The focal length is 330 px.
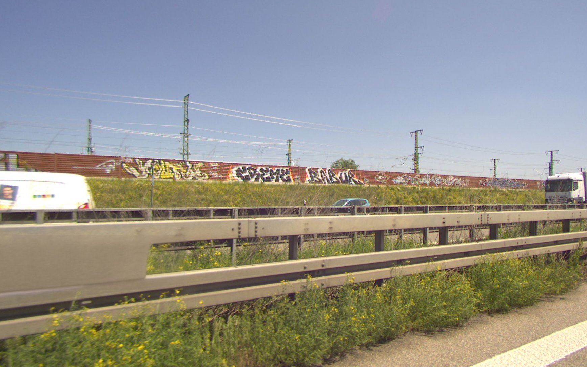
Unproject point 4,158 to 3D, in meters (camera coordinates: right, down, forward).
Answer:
(-24.41, -2.00, 29.17)

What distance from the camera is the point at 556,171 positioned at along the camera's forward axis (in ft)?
114

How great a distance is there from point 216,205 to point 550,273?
17.3 ft

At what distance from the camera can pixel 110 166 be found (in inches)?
1294

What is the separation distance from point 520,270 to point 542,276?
0.72 m

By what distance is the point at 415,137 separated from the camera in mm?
65952

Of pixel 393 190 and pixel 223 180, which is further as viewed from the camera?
pixel 393 190

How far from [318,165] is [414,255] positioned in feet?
131

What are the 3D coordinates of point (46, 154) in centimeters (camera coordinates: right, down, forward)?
(-2193, -247, 3055)

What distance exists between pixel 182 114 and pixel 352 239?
43079mm

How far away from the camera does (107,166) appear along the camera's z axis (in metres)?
32.8

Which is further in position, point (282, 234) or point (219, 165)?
point (219, 165)

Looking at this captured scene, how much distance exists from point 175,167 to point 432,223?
112 feet

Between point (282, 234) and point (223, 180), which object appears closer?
point (282, 234)

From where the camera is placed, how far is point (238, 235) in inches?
134

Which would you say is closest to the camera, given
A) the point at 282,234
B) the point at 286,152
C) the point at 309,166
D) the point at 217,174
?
the point at 282,234

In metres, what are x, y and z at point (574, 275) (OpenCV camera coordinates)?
(4.76, 1.50, 5.47)

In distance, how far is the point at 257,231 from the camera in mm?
3452

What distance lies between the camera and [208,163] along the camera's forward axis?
37.3m

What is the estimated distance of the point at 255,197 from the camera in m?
35.1

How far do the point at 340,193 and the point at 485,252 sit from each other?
1458 inches

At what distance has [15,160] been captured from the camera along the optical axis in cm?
2952

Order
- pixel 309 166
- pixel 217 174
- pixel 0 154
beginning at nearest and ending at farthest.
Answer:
pixel 0 154 < pixel 217 174 < pixel 309 166
